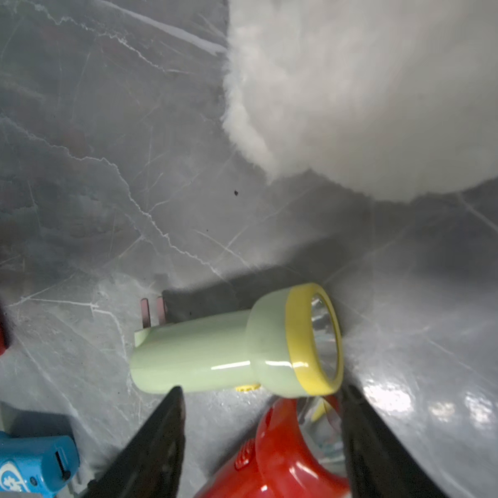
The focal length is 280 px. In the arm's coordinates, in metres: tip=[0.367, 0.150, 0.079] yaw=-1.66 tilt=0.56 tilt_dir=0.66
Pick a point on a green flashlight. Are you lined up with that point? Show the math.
Green flashlight: pixel (274, 345)
Spot straight below the gripper: (277, 371)
Gap right in the picture ≈ -0.002 m
Gap up in the picture ≈ 0.010 m
Picture right, in the arm's axes = (cos(yaw), sin(yaw)) = (cos(-1.66), sin(-1.66)) = (-0.089, -0.996)
Picture up, in the arm's axes = (-sin(yaw), cos(yaw)) = (0.996, -0.089)
Move = gap right · picture right + gap up · picture up = -0.002 · (-0.089, -0.996) + 0.010 · (0.996, -0.089) = (0.010, 0.001) m
New position = tip + move = (0.367, 0.150) + (0.010, 0.001) = (0.377, 0.151) m
Distance to move = √(0.010² + 0.001²) = 0.010 m
Lined up (within 0.02 m)? 0.010 < 0.02, so yes
